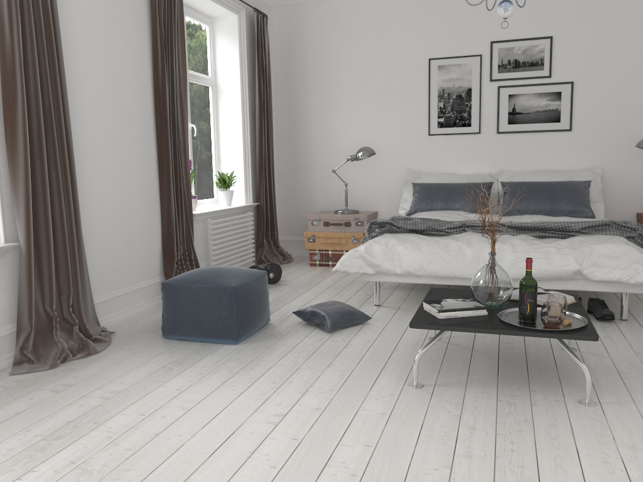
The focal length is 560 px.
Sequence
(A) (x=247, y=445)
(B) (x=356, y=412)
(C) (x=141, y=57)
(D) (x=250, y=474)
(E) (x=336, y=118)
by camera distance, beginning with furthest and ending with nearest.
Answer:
(E) (x=336, y=118)
(C) (x=141, y=57)
(B) (x=356, y=412)
(A) (x=247, y=445)
(D) (x=250, y=474)

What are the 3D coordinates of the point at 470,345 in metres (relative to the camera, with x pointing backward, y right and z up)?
(-3.27, 0.87, -0.61)

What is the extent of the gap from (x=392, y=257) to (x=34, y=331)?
2328mm

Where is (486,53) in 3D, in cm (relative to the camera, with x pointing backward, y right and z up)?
(-578, 172, 195)

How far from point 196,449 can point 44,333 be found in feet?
5.00

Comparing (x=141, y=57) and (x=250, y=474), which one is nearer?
(x=250, y=474)

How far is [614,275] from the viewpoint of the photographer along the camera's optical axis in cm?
349

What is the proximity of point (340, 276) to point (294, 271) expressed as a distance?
1.85ft

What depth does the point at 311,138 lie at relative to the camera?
21.3 feet

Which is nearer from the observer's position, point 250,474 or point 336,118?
point 250,474

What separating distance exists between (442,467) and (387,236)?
7.77ft

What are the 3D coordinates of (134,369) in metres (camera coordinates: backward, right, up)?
(-2.98, -1.00, -0.69)

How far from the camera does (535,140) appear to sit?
226 inches

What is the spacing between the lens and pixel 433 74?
19.6 ft

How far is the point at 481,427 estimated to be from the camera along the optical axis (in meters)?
2.26

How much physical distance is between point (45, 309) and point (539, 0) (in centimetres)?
525

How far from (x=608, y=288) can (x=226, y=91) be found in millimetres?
4085

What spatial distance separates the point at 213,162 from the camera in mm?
5930

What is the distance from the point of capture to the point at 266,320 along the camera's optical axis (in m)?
3.70

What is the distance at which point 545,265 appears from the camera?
3638mm

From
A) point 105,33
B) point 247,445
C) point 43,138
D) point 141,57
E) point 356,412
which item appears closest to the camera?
point 247,445

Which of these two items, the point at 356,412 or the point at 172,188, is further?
the point at 172,188

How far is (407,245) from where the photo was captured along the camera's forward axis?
401 cm
